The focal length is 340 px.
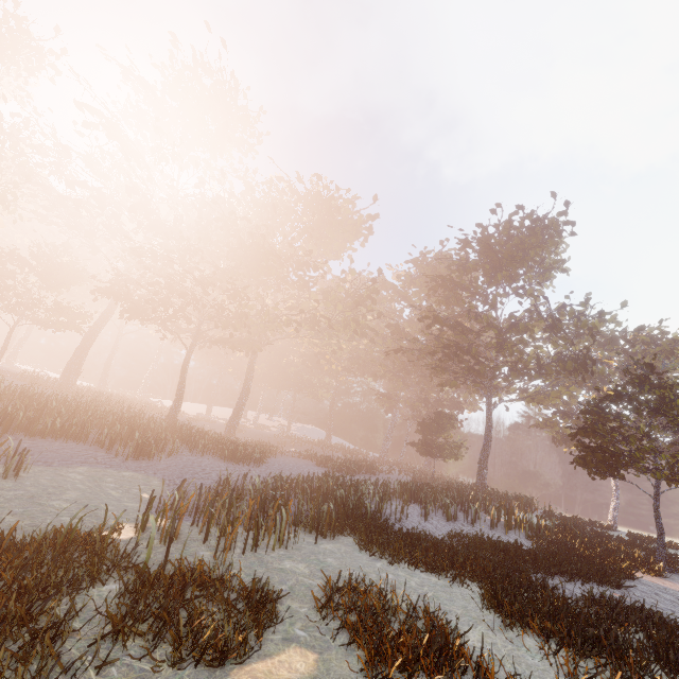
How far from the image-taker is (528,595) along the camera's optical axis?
26.3 ft

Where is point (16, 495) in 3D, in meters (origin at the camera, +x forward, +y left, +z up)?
(9.52, 9.05, -4.39)

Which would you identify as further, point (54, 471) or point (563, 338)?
point (563, 338)

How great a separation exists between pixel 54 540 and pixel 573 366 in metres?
30.6

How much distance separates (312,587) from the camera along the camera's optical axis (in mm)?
7020

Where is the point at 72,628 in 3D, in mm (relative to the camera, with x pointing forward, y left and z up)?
(4484, 3524, -3819)

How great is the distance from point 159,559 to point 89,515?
3.65 metres

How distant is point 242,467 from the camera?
2394 centimetres

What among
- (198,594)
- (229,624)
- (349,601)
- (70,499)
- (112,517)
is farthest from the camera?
(70,499)

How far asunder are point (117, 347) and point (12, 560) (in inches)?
2300

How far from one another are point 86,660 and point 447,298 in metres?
36.5

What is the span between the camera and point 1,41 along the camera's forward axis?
26281mm

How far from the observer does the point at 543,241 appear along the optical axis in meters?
31.6

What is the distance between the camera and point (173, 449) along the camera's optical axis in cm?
2142

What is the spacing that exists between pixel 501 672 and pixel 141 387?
7396cm

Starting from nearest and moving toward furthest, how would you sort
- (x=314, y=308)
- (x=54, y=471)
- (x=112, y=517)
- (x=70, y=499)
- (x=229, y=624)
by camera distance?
1. (x=229, y=624)
2. (x=112, y=517)
3. (x=70, y=499)
4. (x=54, y=471)
5. (x=314, y=308)

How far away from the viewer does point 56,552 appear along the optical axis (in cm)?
571

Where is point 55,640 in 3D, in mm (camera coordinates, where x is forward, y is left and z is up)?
(4141, 3461, -3668)

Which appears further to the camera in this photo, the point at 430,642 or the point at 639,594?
the point at 639,594

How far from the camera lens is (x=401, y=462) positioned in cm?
5450

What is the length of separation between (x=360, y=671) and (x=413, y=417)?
4765cm

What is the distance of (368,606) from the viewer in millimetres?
6629

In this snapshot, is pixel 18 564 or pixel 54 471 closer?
pixel 18 564
